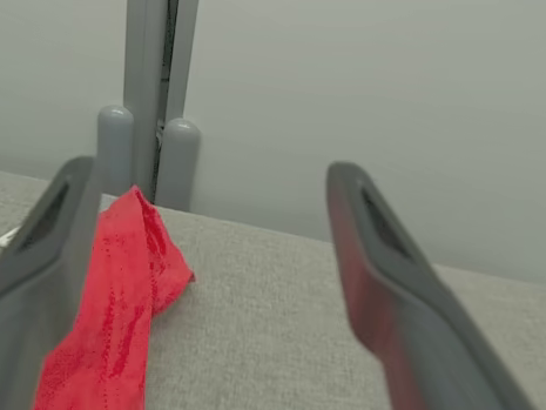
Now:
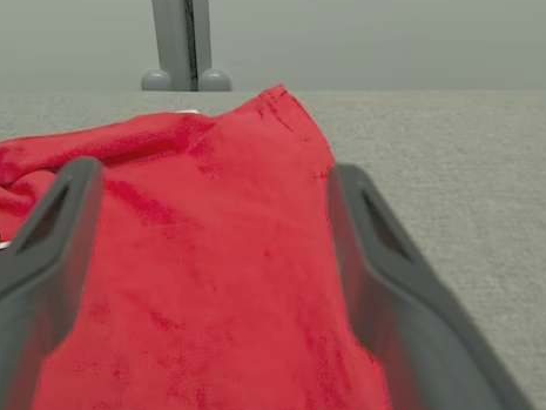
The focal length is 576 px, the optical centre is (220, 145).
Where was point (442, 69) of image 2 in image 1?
[437, 176]
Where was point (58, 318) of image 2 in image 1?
on the gripper
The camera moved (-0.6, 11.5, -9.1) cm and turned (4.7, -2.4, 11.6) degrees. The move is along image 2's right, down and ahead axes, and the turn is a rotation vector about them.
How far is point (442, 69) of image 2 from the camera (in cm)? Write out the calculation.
Match in image 1: (437, 176)
Lens distortion: small
Corrected for the turn = (437, 176) rotated by (-4.7, 2.4, -11.6) degrees = (473, 176)
Disparity in y = 176 − 69 = 107 px
Pixels from centre = 176 − 145 = 31 px
Depth = (focal length × move down − pixels from centre × move ahead) / disparity = (576 × 11.5 − 31 × (-9.1)) / 107 = (6624 − (-282.1)) / 107 = 6906.1 / 107 = 64.5 cm
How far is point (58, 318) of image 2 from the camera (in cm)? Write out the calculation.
Match in image 1: it moves with the camera, so can't triangulate
Depth ≈ 8.5 cm
